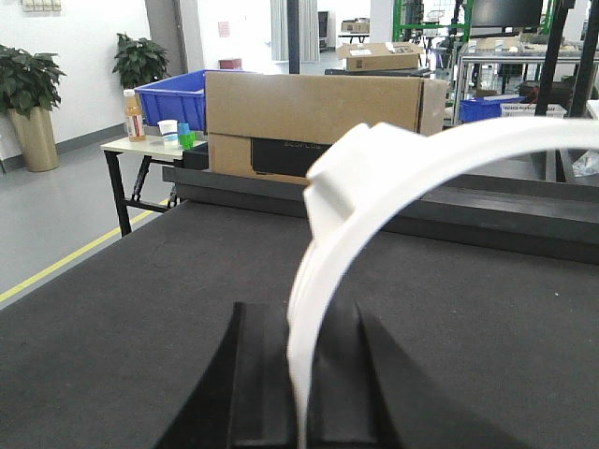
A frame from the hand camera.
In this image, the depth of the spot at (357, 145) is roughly 3.7 inches.
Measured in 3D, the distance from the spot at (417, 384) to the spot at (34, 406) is 23.6 inches.
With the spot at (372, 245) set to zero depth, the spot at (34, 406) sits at -13.8 inches.
